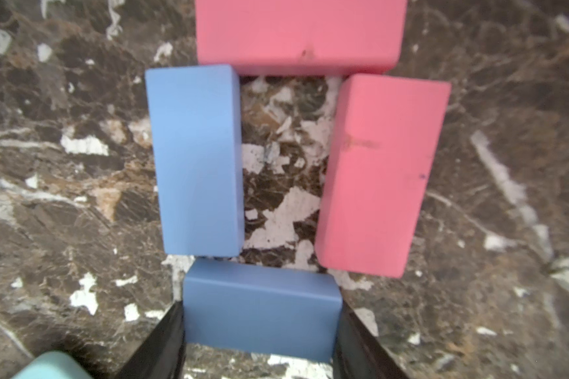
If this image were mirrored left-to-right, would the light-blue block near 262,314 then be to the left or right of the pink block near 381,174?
right
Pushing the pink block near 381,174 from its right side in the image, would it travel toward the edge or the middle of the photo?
the middle
